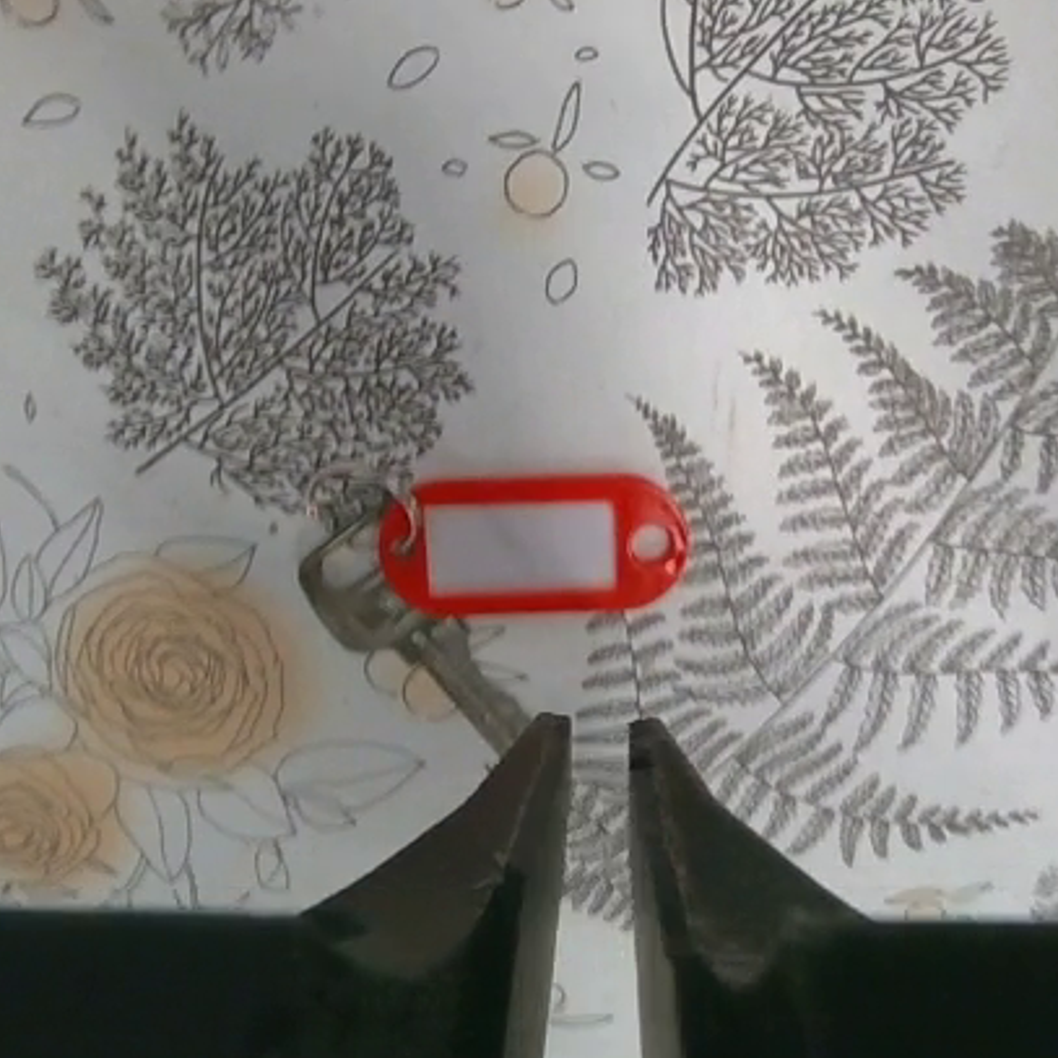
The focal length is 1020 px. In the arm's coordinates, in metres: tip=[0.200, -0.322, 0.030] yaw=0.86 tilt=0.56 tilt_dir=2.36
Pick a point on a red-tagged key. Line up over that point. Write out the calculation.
Red-tagged key: pixel (599, 539)
Spot straight below the gripper: (580, 681)
Error right in the image ≈ 0.003 m
Error up in the image ≈ 0.025 m
Image right, in the arm's axes = (cos(yaw), sin(yaw)) = (cos(0.86), sin(0.86)) = (0.652, 0.758)
Image up, in the arm's axes = (-sin(yaw), cos(yaw)) = (-0.758, 0.652)
Move = error right · image right + error up · image up = 0.003 · (0.652, 0.758) + 0.025 · (-0.758, 0.652) = (-0.017, 0.019) m
New position = tip + move = (0.200, -0.322) + (-0.017, 0.019) = (0.183, -0.303) m
Distance to move = √((-0.017)² + 0.019²) = 0.025 m
Already lined up (within 0.02 m)? 0.025 ≥ 0.02, so no
